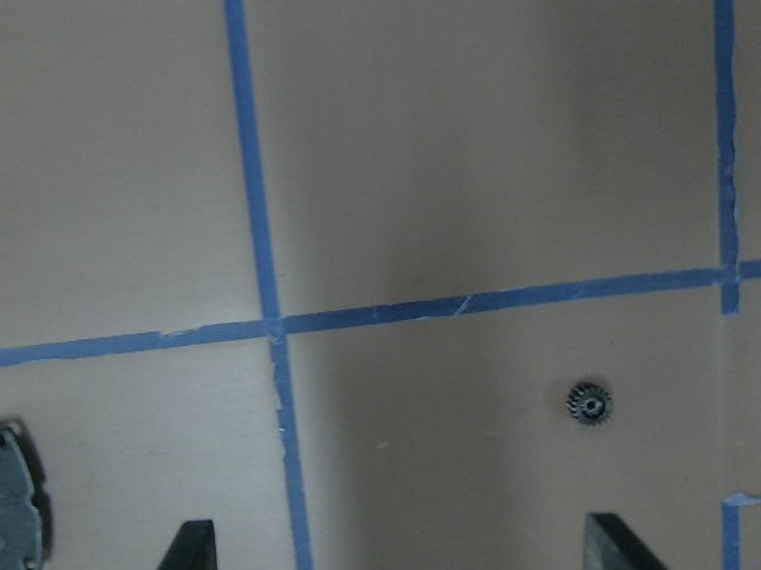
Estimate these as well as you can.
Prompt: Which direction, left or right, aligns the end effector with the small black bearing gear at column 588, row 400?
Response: Right

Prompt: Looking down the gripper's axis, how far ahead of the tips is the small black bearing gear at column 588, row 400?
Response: Around 0.169 m

